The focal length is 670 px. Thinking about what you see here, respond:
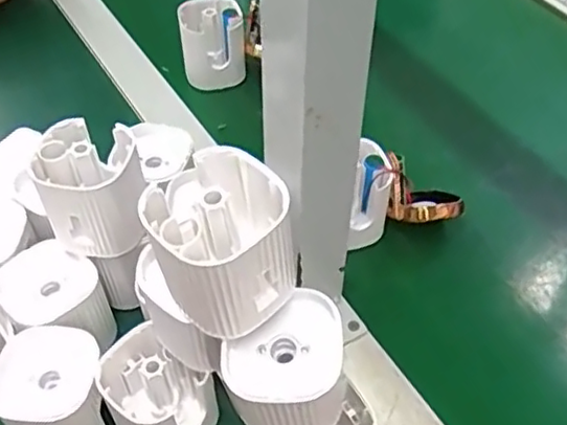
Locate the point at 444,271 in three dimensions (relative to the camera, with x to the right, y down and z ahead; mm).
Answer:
(133, 49, 554)

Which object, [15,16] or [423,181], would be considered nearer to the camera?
[423,181]

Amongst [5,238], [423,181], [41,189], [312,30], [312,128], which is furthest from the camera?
[423,181]

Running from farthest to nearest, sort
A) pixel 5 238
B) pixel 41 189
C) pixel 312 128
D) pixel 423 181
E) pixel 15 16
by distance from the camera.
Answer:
pixel 15 16
pixel 423 181
pixel 5 238
pixel 41 189
pixel 312 128

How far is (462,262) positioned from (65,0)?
50.6 centimetres

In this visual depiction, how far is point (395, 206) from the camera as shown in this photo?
0.485 m

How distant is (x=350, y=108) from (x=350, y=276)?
251 millimetres

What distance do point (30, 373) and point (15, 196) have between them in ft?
0.449

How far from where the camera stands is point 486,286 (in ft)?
1.829

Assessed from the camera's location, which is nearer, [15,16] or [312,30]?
[312,30]

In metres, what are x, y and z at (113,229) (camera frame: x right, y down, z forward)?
(-0.098, 0.010, 0.391)

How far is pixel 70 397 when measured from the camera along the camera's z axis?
1.154 ft

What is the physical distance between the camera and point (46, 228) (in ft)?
1.450

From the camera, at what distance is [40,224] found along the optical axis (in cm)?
44.0

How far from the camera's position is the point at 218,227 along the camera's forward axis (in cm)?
26.8

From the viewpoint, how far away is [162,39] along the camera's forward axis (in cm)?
103.4

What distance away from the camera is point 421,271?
21.79 inches

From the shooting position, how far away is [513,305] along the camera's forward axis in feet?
1.842

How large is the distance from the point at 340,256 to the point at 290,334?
0.121m

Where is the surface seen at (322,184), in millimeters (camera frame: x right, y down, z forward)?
(21, -15, 363)

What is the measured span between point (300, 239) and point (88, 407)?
148mm

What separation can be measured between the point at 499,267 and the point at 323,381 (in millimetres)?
307

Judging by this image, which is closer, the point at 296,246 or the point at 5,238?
the point at 296,246
